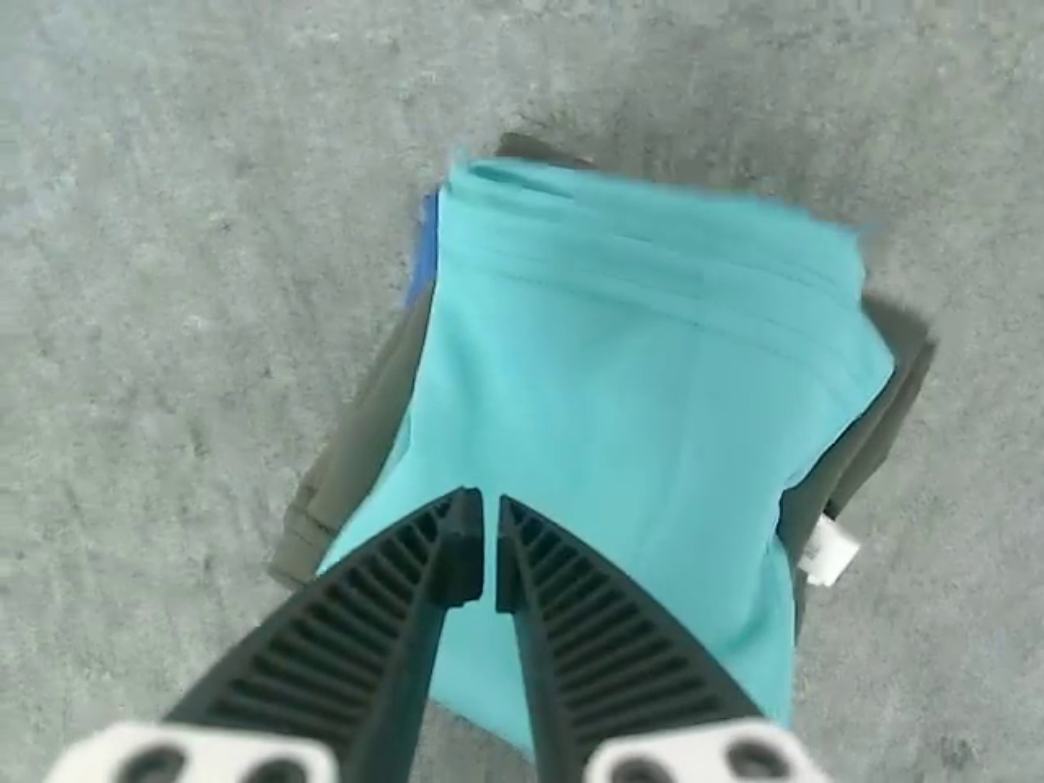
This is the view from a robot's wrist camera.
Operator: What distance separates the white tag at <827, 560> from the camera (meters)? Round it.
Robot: 0.20 m
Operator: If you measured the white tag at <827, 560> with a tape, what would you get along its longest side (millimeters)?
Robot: 18 mm
